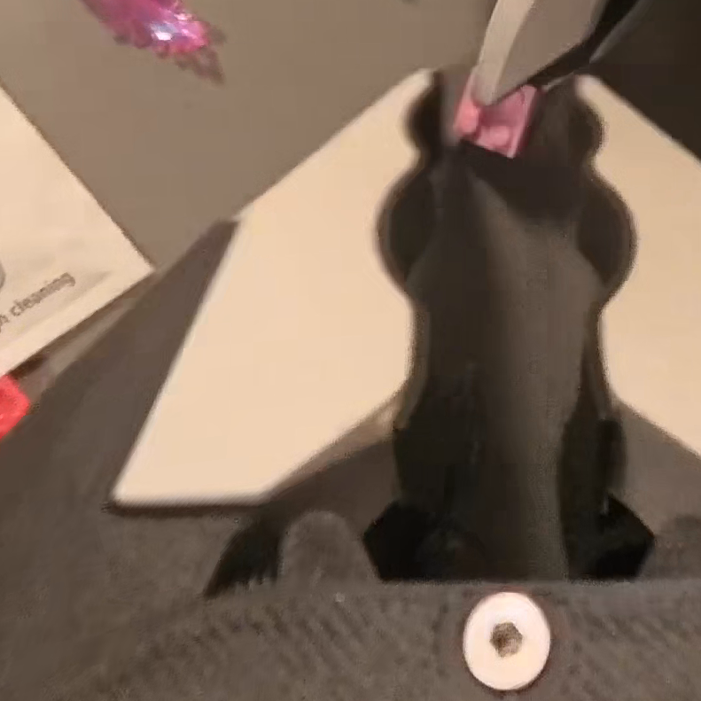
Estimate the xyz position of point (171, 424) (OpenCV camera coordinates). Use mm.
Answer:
(-16, 6, 79)

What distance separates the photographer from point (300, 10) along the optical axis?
0.147 meters

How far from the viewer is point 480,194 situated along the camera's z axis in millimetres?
158

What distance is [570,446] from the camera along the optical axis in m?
0.164

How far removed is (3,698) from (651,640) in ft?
0.151

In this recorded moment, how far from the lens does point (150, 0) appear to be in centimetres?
13.7

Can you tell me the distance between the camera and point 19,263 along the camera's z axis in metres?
0.138

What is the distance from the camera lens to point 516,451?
0.528ft

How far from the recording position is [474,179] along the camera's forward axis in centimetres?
15.7

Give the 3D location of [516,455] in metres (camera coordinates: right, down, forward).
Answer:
(0.037, 0.021, 0.161)

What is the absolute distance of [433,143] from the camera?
119mm

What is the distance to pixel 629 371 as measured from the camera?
7.3 cm

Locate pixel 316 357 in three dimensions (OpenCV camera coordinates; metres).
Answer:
(-0.003, 0.000, 0.082)
